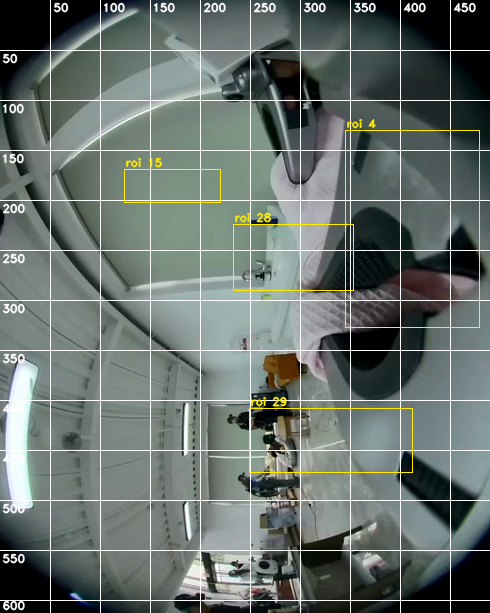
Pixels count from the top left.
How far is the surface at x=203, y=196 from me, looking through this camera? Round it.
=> About 0.9m.
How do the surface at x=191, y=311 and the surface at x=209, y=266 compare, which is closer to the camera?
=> Closer: the surface at x=209, y=266
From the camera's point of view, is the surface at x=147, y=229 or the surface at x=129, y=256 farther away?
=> It would be the surface at x=129, y=256.
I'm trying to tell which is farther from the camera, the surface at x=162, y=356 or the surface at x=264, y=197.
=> I'd go with the surface at x=162, y=356.
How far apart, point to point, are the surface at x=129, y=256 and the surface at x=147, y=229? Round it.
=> Somewhere around 0.4m.
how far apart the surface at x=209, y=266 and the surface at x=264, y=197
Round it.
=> About 0.8m apart.
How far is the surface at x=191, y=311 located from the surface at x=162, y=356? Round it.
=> approx 1.8m
